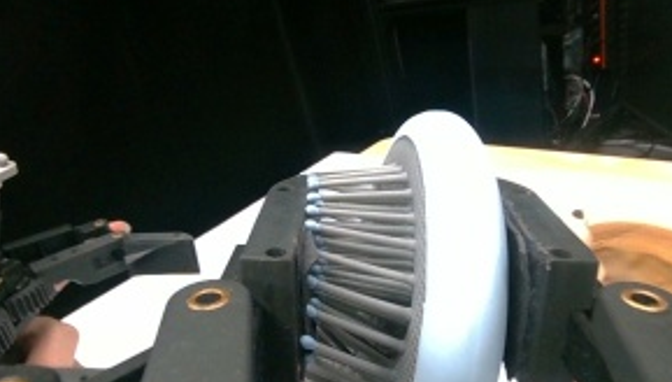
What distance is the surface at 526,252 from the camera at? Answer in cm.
The camera is 8.1 centimeters from the surface at 526,252.
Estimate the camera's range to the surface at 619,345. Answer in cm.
Close to 6.1 centimeters.
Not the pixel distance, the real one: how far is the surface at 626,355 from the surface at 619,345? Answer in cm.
About 0.2 centimeters.
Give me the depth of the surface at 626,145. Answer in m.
Roughly 1.730 meters from the viewpoint.
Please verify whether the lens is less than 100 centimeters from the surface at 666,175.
yes
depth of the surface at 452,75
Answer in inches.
Its depth is about 58.5 inches.
